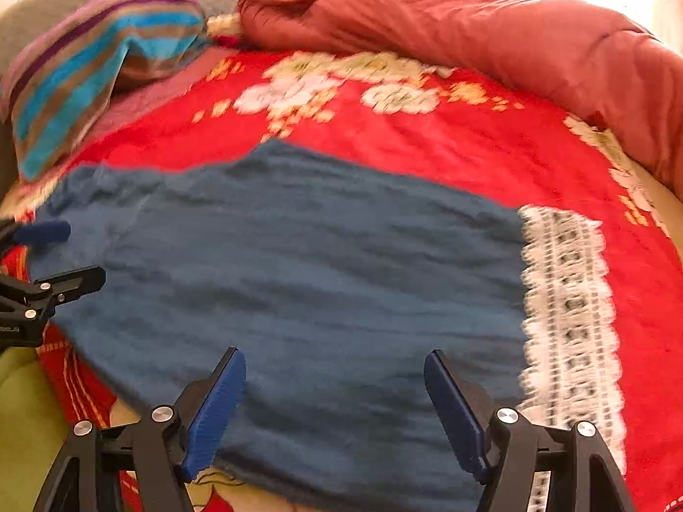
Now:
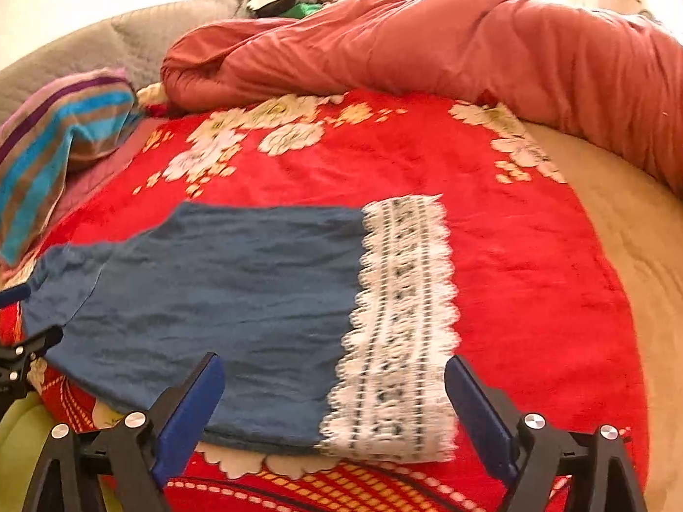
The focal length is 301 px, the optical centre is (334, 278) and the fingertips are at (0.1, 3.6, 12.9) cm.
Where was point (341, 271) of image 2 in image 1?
[501, 285]
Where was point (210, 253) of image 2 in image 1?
[313, 214]
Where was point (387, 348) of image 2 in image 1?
[569, 399]
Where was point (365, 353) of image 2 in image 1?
[548, 402]
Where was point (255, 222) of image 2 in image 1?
[376, 186]
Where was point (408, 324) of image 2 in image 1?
[587, 374]
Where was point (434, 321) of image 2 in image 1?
[607, 375]
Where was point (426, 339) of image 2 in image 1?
[604, 396]
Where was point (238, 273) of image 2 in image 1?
[357, 252]
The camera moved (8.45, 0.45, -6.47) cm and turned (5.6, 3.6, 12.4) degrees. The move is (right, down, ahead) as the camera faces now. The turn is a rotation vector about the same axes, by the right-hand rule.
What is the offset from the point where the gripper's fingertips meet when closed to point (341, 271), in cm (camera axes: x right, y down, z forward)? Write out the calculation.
Same point in image 1: (501, 285)
Lens distortion: too large to triangulate
Depth by eye ≈ 23.5 cm
Right of the camera = (x - centre x) · depth / focal length = (341 - 334) · 23.5 / 301 = 0.5 cm
Down from the camera = (y - centre y) · depth / focal length = (271 - 278) · 23.5 / 301 = -0.5 cm
Offset = (right, down, depth) - fingertips = (0.5, -0.5, 23.5) - (0.1, 3.6, 12.9) = (0.4, -4.1, 10.6) cm
Is that point where the fingertips would close? no
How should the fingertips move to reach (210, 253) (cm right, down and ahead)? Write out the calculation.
Same point in image 1: (313, 214)
Lens distortion: too large to triangulate
Depth by eye ≈ 26.7 cm
Right of the camera ≈ -11.7 cm
Down from the camera ≈ -2.3 cm
Offset = (right, down, depth) - fingertips = (-11.7, -2.3, 26.7) - (0.1, 3.6, 12.9) = (-11.8, -5.9, 13.8) cm
Is that point where the fingertips would close? no
